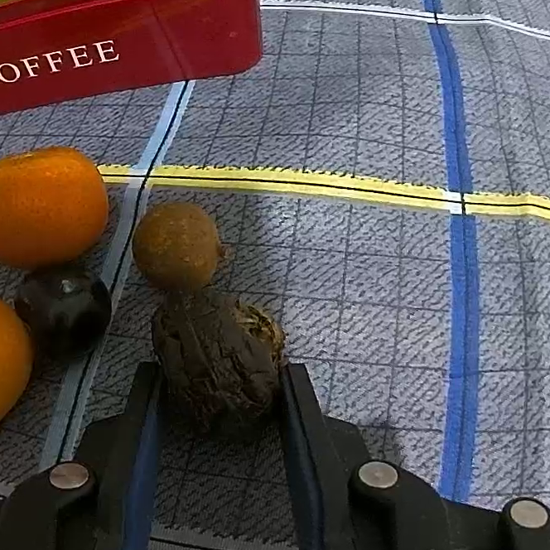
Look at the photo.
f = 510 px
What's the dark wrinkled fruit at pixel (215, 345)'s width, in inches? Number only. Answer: 1.1
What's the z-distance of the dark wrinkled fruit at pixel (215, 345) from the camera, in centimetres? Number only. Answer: 11.0
